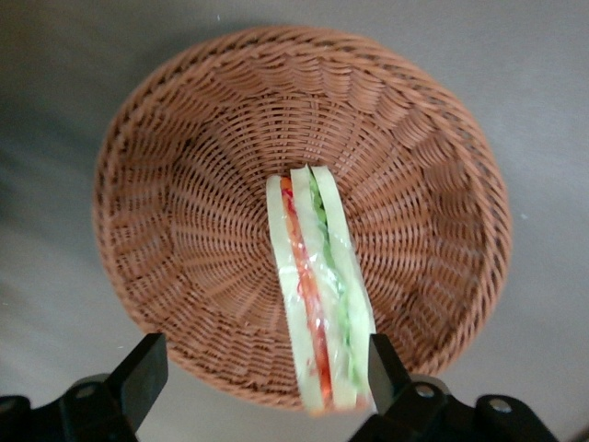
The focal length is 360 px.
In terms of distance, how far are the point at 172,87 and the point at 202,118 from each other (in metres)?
0.039

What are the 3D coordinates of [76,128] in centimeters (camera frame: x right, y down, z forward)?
(-18.4, -8.2, 29.6)

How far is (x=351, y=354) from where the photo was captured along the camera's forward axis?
0.206 metres

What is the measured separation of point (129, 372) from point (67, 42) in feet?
0.886

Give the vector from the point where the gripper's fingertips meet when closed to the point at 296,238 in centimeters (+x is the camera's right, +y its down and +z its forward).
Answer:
(1.2, -4.5, 6.4)

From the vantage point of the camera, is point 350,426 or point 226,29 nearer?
point 226,29

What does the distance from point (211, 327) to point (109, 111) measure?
0.665 feet

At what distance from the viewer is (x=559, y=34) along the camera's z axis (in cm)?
22.3

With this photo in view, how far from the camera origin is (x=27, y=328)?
0.399 m

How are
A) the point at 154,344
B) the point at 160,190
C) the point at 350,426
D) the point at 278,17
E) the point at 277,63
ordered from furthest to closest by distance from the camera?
the point at 350,426
the point at 160,190
the point at 278,17
the point at 277,63
the point at 154,344

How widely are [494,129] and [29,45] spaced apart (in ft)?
1.160

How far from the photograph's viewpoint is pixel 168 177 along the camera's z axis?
0.945 feet

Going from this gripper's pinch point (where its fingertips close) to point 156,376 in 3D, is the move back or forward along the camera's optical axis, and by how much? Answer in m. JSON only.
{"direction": "back", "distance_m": 0.025}

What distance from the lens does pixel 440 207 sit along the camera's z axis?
0.255 metres

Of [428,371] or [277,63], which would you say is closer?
[277,63]

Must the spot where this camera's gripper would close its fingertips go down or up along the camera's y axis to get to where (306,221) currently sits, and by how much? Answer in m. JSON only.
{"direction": "up", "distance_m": 0.055}

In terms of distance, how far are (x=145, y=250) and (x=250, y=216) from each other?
0.094 metres

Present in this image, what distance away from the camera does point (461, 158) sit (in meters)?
0.209

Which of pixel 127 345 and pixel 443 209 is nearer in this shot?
pixel 443 209

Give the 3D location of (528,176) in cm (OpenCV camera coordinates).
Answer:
(16.9, -3.6, 25.9)

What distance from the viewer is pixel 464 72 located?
0.239 m

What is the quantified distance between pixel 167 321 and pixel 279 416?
18.2 centimetres

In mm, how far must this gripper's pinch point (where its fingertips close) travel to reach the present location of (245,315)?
171

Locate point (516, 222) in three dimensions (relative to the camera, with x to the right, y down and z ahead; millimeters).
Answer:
(169, -3, 273)

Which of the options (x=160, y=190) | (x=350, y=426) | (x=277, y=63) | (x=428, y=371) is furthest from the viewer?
(x=350, y=426)

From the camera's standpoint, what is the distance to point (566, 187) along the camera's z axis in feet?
0.846

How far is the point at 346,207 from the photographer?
0.899 ft
